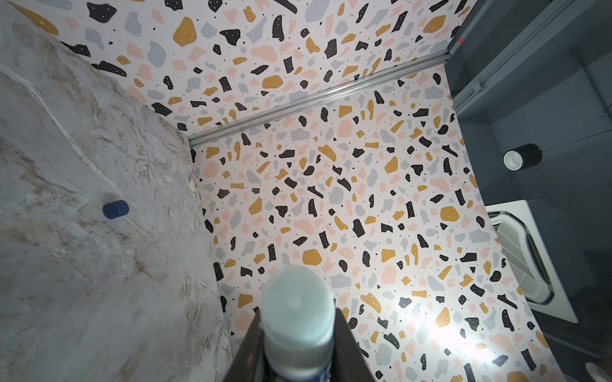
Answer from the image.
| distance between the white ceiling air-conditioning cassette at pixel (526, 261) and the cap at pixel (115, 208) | 290.7 cm |
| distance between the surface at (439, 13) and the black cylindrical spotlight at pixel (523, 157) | 164.5 cm |
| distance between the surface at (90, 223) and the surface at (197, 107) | 42.7 cm |
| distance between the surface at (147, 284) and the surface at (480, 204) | 98.4 cm |
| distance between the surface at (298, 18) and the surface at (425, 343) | 92.3 cm |
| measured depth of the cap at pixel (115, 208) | 35.4 cm |
